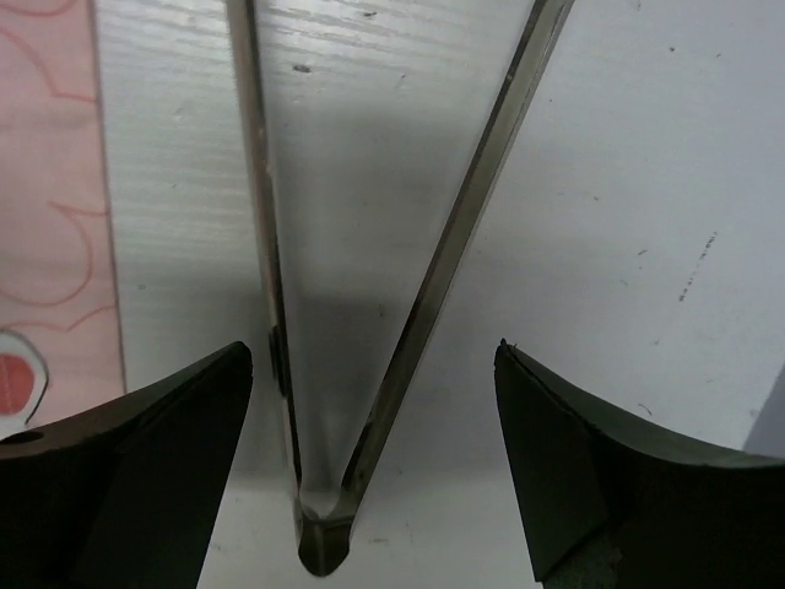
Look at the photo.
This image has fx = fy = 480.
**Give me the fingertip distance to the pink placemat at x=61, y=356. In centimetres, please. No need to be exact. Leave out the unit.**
10

